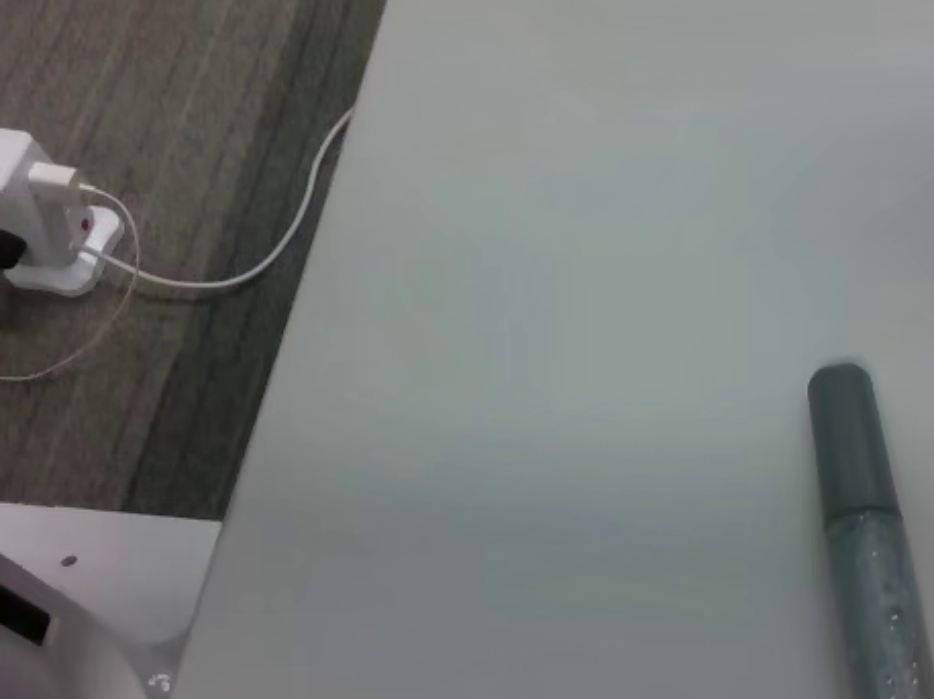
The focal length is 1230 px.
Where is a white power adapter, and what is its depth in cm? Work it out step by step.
Pixel: (27, 204)
Opposite edges: (43, 151), (43, 290)
Size in pixels = 290 − 151 = 139 px
Actual size ≈ 13.8 cm
Distance = focal length × actual size / size in pixels = 1230 × 13.8 / 139 = 122.1 cm
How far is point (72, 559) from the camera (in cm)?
76.8
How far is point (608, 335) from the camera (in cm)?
25.6
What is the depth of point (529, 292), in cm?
26.3
